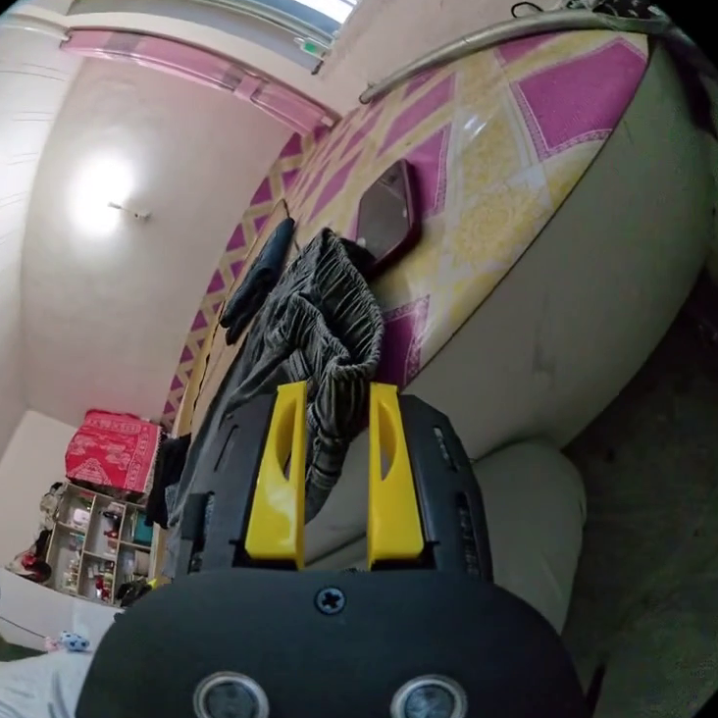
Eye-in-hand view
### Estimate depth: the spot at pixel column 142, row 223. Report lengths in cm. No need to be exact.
164cm

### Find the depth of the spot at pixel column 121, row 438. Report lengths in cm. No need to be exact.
235cm

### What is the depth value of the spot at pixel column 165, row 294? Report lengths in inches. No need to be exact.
80in

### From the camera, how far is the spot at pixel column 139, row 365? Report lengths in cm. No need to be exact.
232cm

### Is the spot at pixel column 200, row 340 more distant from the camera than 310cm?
nope

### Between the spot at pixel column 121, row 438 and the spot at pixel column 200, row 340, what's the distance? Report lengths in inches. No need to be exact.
64in

